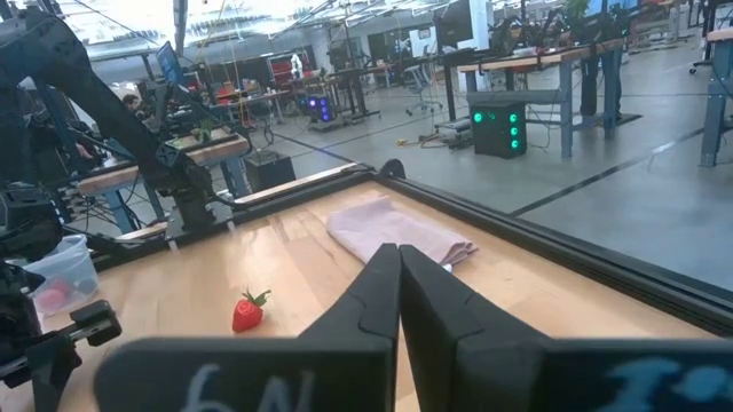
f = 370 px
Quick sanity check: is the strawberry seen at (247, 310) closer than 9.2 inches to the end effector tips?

No

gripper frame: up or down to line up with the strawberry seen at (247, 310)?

Down

